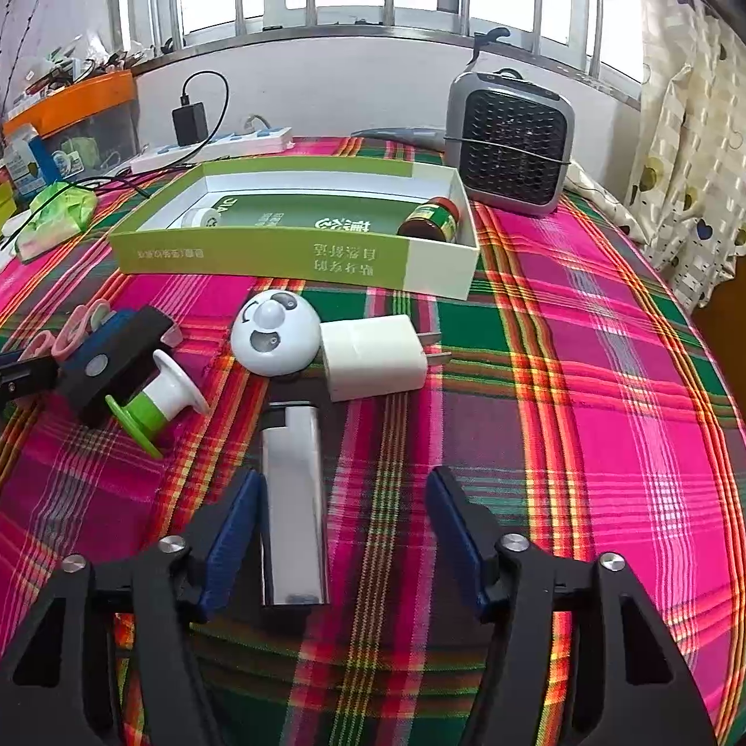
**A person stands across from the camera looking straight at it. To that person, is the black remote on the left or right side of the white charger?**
right

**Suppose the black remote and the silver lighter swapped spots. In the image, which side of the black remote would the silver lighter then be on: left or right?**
left

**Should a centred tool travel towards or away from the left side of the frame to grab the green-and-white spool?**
towards

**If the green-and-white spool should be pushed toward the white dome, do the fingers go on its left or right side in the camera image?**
left

